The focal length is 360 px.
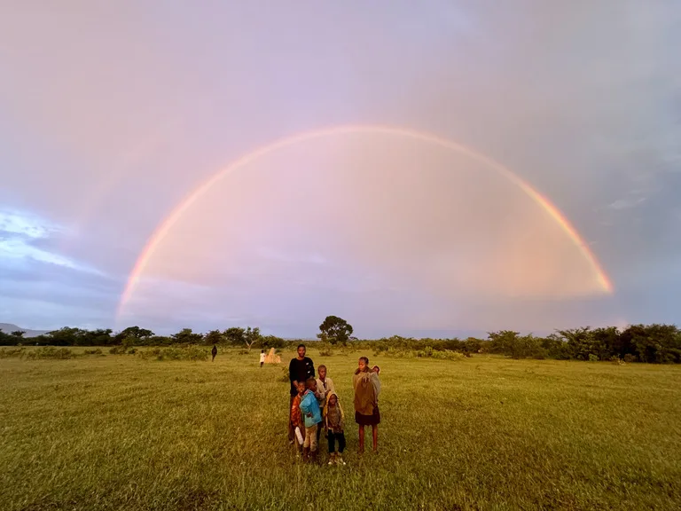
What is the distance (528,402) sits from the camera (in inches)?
660

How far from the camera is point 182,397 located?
54.5ft

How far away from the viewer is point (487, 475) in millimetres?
8133

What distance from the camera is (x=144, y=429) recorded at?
37.5ft

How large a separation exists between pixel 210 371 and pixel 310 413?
69.7 feet

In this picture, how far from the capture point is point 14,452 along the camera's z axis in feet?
30.0

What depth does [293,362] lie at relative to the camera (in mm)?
10039

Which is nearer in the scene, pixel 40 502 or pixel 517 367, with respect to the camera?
pixel 40 502

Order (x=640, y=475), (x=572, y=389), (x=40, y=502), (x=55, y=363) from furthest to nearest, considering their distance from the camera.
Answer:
(x=55, y=363) → (x=572, y=389) → (x=640, y=475) → (x=40, y=502)

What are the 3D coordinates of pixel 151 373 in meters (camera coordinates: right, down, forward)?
(-13.38, 8.30, 25.70)

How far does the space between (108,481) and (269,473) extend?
3298 millimetres

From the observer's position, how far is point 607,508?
675 centimetres

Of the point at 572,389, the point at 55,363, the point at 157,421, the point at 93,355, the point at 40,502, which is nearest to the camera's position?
the point at 40,502

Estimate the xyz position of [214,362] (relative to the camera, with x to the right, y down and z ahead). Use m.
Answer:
(-12.87, 10.88, 37.03)

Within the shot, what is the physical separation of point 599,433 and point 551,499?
21.7ft

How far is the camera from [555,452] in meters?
9.94

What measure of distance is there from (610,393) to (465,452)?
49.2ft

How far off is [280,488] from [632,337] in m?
59.7

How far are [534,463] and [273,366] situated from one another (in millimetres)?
25982

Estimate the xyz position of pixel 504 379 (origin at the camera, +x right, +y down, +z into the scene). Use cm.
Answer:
(1129, 854, 2509)

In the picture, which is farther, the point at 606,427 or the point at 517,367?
the point at 517,367

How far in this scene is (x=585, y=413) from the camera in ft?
48.2

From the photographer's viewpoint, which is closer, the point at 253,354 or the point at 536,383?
the point at 536,383
